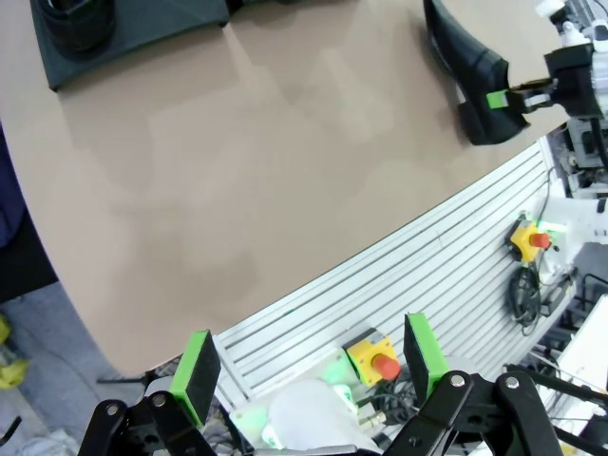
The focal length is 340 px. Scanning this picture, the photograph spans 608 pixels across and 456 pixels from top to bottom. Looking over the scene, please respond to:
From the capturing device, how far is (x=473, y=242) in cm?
72.2

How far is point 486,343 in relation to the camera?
0.766 m

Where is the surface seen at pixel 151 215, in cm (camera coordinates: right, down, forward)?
(-18.1, -2.2, 37.1)

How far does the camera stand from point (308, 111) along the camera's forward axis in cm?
42.8

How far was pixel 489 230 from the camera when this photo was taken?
0.739 metres

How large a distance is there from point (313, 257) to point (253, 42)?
0.295 m

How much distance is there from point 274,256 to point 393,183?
7.87 inches

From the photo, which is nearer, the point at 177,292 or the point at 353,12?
the point at 177,292

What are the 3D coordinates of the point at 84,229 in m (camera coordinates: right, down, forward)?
(-0.260, -0.005, 0.343)

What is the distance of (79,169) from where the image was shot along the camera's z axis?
33.6cm

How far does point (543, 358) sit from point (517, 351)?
13.0 cm

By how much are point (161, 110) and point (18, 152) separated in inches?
7.64

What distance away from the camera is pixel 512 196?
0.764 metres

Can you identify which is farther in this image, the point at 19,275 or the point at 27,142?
the point at 19,275

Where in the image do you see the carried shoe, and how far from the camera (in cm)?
(465, 72), 44.4 cm

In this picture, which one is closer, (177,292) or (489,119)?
(177,292)

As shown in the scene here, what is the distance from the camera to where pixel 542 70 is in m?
0.615

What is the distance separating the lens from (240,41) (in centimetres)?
39.0
